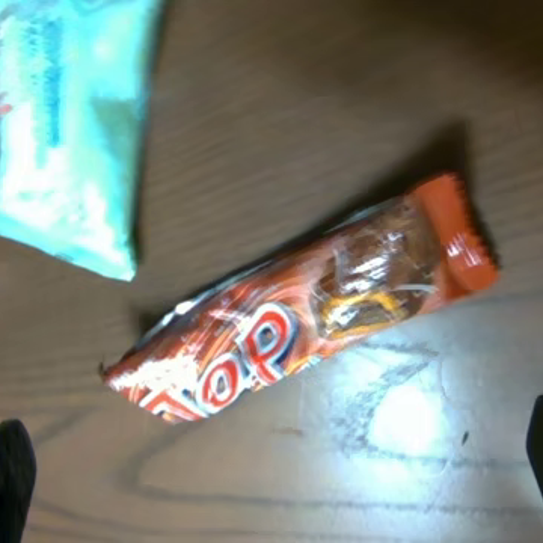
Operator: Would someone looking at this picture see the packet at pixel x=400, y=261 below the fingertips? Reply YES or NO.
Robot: NO
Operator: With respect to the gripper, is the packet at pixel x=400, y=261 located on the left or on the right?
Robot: Right
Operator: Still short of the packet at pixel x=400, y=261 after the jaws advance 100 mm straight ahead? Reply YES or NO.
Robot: NO
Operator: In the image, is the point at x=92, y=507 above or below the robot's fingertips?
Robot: Below
